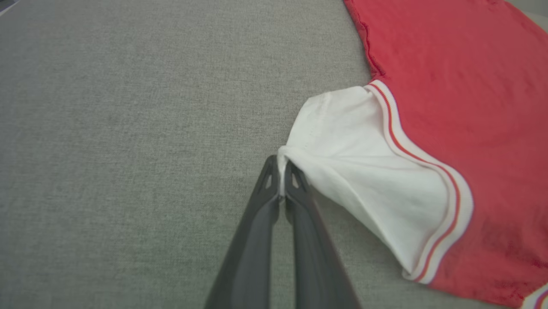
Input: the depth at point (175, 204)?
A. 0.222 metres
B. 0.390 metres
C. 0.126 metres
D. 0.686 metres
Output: C. 0.126 metres
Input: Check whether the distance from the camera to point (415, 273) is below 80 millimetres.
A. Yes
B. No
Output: B. No
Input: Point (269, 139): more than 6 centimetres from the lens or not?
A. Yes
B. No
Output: A. Yes
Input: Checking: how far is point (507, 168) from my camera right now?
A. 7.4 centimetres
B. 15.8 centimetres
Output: B. 15.8 centimetres
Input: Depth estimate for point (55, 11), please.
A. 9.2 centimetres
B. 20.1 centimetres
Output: B. 20.1 centimetres
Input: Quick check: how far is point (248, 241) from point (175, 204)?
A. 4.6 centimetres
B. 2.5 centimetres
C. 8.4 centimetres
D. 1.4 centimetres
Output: C. 8.4 centimetres
